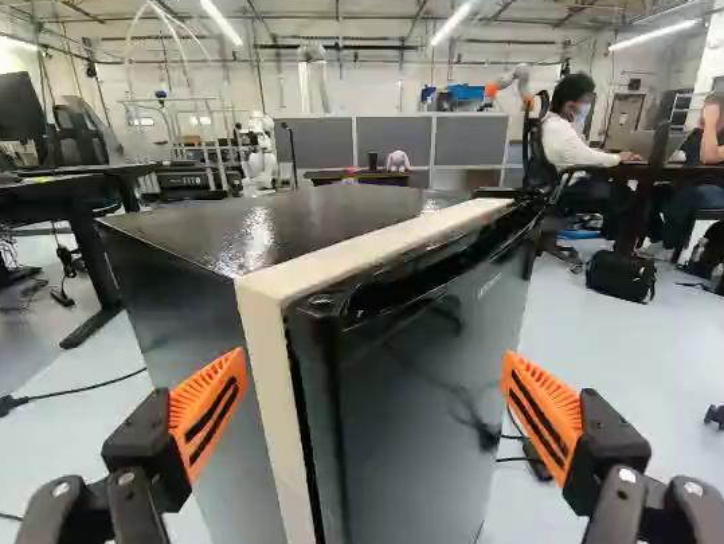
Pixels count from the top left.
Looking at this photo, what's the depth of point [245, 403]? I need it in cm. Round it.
about 26 cm
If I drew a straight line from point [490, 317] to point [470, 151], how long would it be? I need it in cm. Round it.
about 373 cm
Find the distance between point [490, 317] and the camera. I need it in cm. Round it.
about 37 cm
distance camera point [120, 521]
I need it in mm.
about 90 mm
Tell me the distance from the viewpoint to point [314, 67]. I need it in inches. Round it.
about 149 in
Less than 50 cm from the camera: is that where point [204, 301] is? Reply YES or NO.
YES
